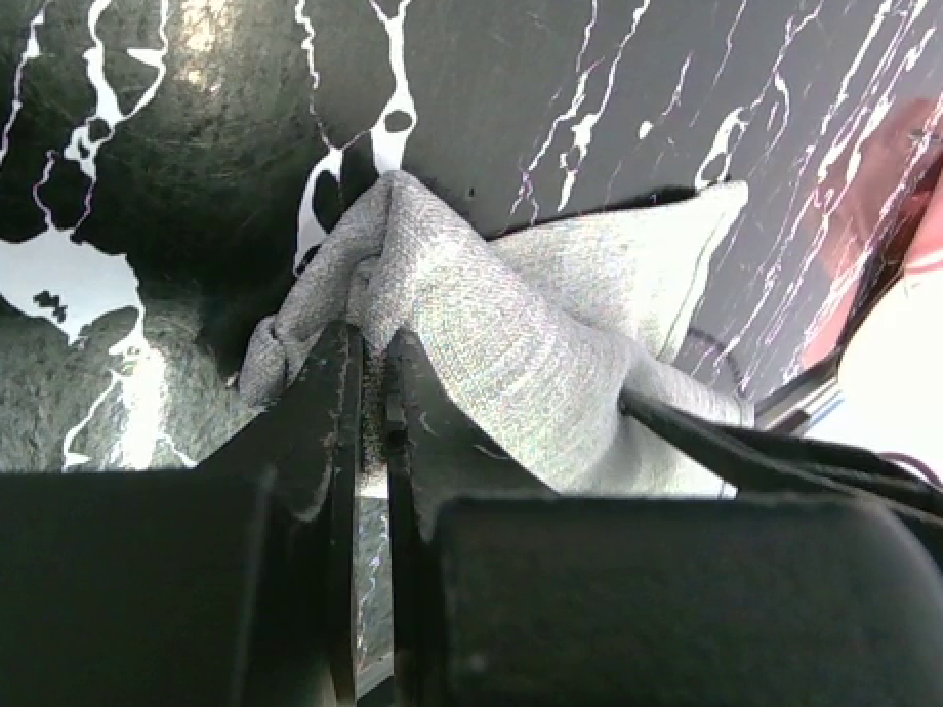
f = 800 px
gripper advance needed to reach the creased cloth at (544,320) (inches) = 0.8
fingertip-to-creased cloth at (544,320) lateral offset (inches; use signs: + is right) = 1.4
